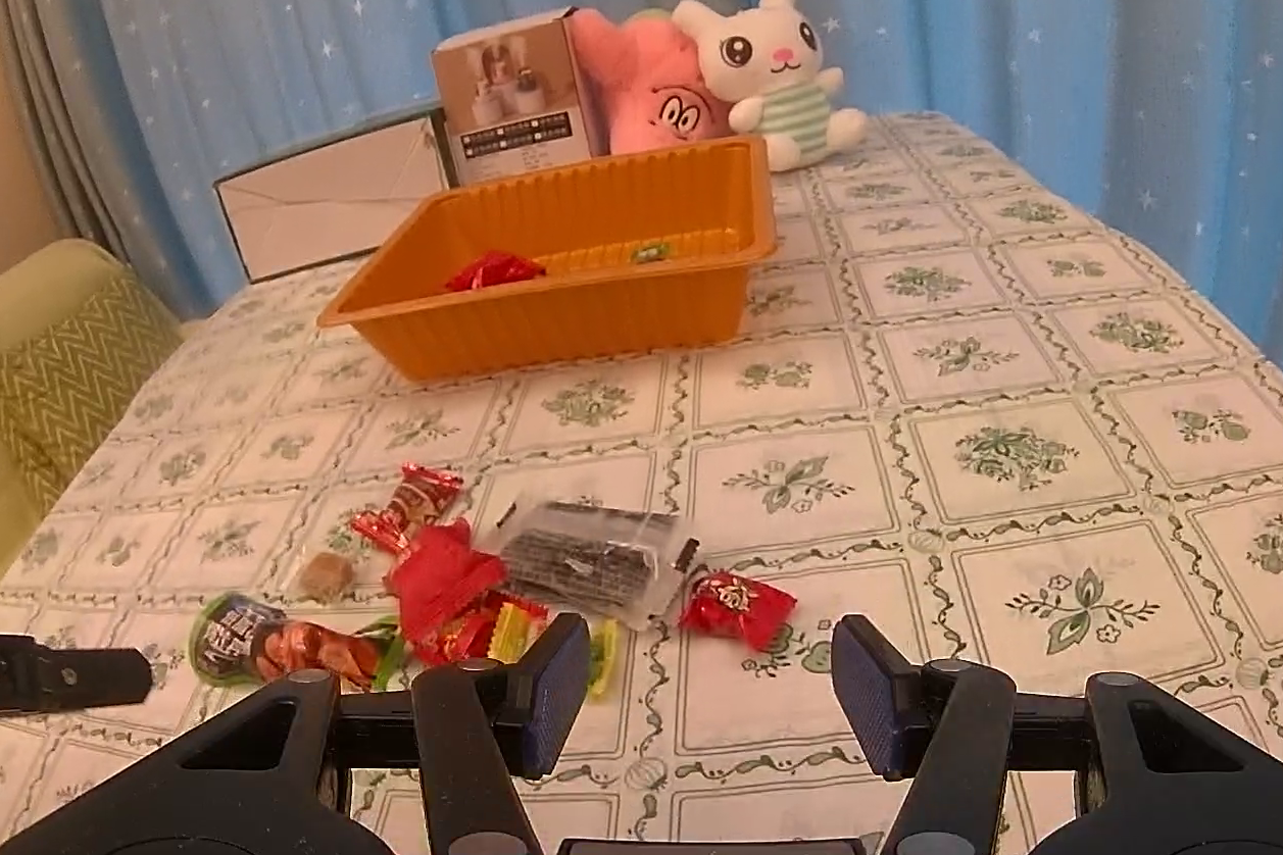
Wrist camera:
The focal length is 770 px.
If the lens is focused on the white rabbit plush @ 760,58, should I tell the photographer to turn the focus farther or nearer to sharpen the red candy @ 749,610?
Nearer.
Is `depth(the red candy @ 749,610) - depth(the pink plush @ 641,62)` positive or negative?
Negative.
